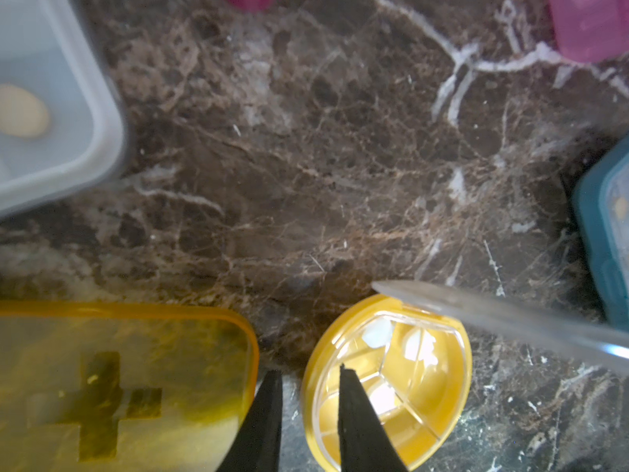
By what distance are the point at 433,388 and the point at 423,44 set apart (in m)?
0.13

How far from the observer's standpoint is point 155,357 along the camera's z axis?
0.09 m

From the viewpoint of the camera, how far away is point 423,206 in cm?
11.5

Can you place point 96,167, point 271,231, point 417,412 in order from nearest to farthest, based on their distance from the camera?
point 96,167
point 271,231
point 417,412

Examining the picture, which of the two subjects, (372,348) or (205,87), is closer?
(205,87)

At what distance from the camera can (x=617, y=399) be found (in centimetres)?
18.5

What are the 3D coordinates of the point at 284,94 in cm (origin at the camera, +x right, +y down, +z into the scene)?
(-1.0, -4.5, 9.1)

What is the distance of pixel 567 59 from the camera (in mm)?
127

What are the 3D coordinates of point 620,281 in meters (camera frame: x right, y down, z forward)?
(0.155, 0.022, 0.137)

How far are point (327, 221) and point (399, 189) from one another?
34mm

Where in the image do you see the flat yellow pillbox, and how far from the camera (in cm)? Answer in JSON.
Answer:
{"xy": [90, 377], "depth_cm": 8.5}

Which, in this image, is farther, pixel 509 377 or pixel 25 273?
pixel 509 377

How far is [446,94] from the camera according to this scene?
110 millimetres

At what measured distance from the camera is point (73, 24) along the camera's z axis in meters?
0.06

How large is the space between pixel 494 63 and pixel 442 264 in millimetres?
84

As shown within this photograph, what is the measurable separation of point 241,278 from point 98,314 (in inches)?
1.78

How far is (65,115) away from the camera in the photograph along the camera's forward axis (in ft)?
0.24

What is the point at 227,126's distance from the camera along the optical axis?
3.42 inches
